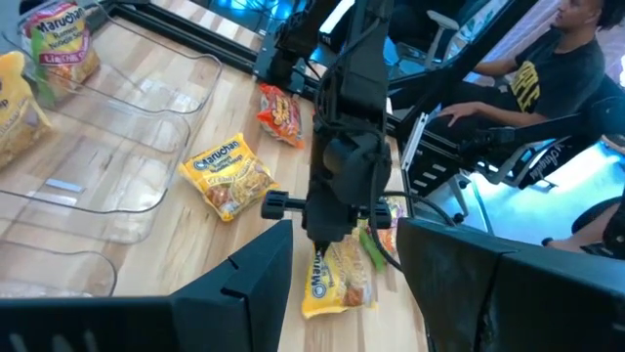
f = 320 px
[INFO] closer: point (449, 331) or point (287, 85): point (449, 331)
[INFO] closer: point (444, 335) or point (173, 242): point (444, 335)
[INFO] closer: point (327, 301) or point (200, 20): point (327, 301)
